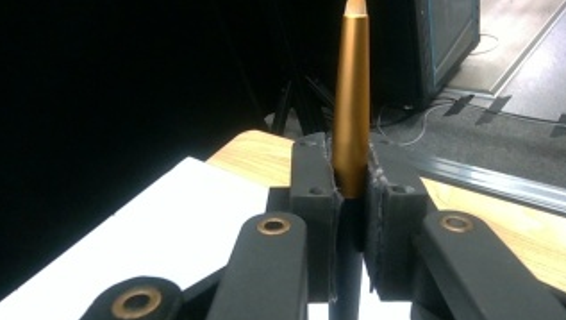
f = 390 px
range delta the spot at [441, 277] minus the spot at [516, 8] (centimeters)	-212
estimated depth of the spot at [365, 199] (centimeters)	10
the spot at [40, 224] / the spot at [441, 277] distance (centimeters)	107
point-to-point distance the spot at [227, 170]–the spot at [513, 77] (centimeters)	163
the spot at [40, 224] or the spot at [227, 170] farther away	spot at [40, 224]
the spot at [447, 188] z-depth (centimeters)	39
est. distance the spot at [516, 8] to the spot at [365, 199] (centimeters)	264
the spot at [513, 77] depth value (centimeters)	167
